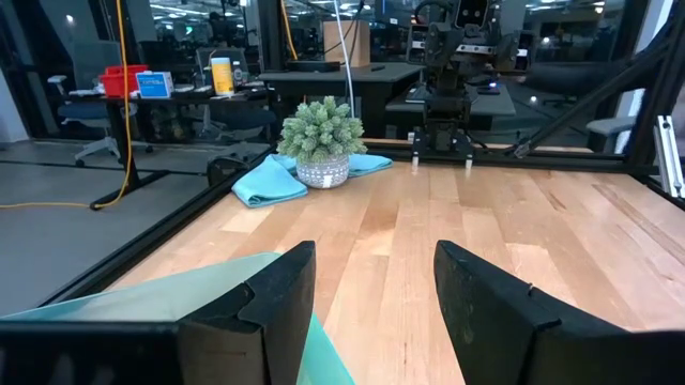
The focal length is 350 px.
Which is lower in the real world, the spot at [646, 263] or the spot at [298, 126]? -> spot at [646, 263]
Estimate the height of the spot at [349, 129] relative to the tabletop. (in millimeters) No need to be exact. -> 101
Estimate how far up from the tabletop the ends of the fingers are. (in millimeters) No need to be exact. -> 175
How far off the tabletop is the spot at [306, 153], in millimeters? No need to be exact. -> 71
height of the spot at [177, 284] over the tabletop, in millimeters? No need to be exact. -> 44
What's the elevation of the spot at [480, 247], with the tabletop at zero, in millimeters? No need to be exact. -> 0
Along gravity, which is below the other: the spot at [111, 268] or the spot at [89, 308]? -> spot at [111, 268]
